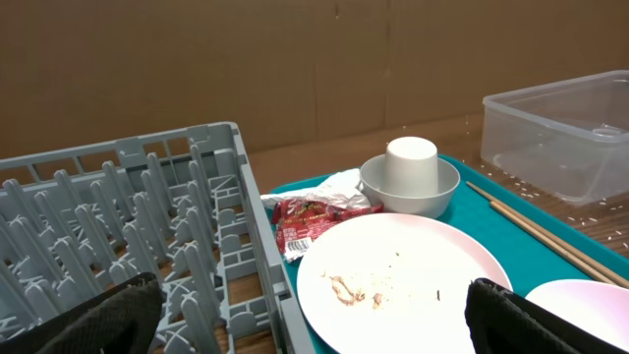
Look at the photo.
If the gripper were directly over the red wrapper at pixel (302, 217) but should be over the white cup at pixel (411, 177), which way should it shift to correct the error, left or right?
Right.

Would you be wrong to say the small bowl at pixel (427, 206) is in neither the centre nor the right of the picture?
Yes.

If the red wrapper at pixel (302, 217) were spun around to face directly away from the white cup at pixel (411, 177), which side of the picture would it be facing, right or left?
Left.

